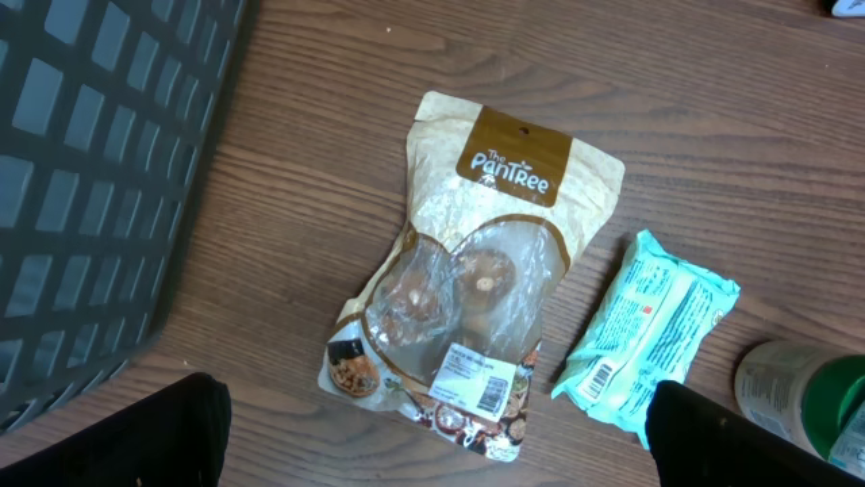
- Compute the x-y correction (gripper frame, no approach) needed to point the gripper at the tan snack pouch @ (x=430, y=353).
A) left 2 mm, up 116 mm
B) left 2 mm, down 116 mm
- B
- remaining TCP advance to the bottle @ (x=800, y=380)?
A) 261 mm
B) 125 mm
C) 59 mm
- B
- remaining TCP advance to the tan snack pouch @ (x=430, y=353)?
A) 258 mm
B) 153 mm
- B
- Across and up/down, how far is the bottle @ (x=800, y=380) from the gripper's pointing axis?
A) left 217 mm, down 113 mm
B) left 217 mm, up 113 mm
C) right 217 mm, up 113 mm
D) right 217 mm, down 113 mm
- D
